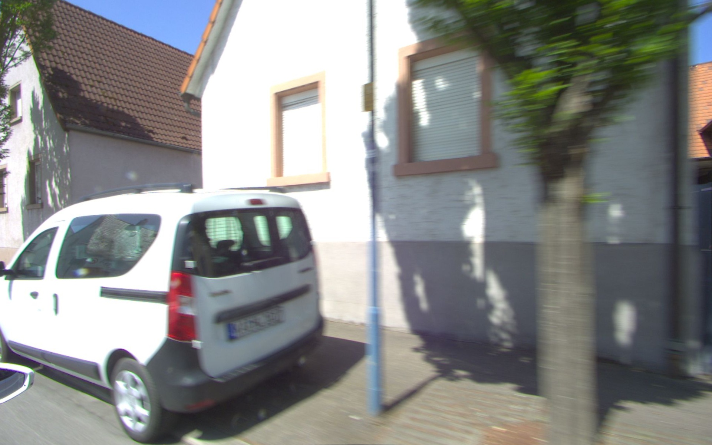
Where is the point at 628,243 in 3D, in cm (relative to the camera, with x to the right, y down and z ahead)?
(267, 14, 358)

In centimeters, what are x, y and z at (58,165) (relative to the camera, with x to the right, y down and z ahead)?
(-861, -178, 1052)

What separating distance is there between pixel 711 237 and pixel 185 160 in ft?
44.8

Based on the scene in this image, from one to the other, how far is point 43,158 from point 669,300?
15.0 metres

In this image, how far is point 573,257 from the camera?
2.08 m

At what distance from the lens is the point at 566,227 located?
2087 millimetres

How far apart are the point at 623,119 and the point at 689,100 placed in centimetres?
220

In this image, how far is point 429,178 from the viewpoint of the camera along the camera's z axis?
4.60 meters

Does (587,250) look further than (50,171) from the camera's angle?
No

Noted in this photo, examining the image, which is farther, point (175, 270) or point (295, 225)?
point (295, 225)

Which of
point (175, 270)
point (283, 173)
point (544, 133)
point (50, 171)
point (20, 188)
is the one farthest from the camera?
point (20, 188)

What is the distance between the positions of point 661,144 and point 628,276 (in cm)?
124

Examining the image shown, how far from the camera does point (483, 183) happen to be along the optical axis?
4.27 m

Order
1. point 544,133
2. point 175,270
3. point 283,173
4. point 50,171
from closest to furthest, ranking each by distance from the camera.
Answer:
point 544,133, point 175,270, point 283,173, point 50,171

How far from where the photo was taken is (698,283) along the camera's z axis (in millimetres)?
3263

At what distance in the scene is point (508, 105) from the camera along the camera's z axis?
2.18m

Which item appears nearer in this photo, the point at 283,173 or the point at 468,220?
the point at 468,220

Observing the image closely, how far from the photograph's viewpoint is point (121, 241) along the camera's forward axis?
9.23 feet

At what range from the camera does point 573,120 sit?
1942 mm

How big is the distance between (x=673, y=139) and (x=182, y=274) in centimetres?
428

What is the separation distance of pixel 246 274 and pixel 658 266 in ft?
12.2

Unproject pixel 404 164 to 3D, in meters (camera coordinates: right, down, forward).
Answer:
(0.62, -0.81, 4.72)

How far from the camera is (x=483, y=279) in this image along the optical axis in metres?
4.23
